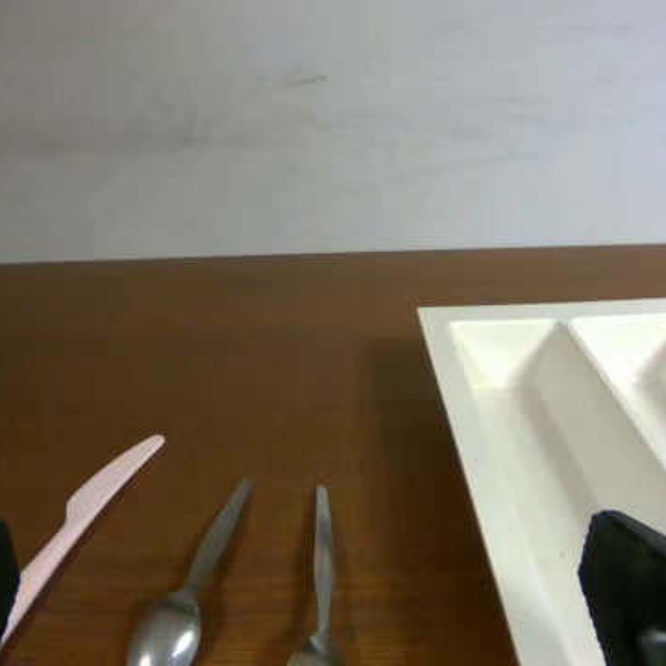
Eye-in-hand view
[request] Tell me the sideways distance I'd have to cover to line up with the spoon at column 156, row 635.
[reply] Measured left/right from the fingertips, the spoon at column 156, row 635 sits 6.4 cm to the left.
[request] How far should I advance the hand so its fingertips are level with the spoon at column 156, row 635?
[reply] In the pointing direction, the distance still to close between the jaws and the spoon at column 156, row 635 is 10.3 cm.
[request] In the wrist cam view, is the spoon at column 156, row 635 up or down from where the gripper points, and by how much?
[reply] According to the wrist camera, the spoon at column 156, row 635 sits relative to the claw's center line at 15.8 cm down.
